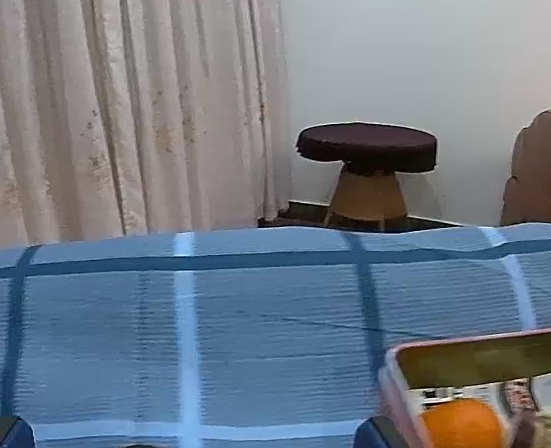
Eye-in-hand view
- distance from camera to point (474, 161)? Reply in plain English.
- The range from the camera to point (474, 161) is 2.36 metres.
- What's the camera depth reading for point (8, 231)? Reply in plain English.
- The camera sees point (8, 231) at a depth of 1.06 metres.
- Tell me how far it is between point (8, 231) and point (148, 10). Reply in plain English.
- Measured in 3D, the distance from point (8, 231) to point (148, 10) is 0.89 metres.
- How far into the scene is point (47, 138), counting from the camera? Reply in plain English.
- The camera is separated from point (47, 138) by 1.19 metres.
- Tell me the distance from the viewpoint to point (177, 48). Reply in plain English.
- The distance from the camera to point (177, 48) is 1.67 metres.
- Checking: how far is point (148, 10) from my camera right now? Reply in plain English.
- In this image, the depth of point (148, 10) is roughly 1.48 metres.
- Of point (30, 363) and point (113, 209), which sits deeper in the scene? Reply in plain English.
- Comparing point (30, 363) with point (113, 209), the object at greater depth is point (113, 209).
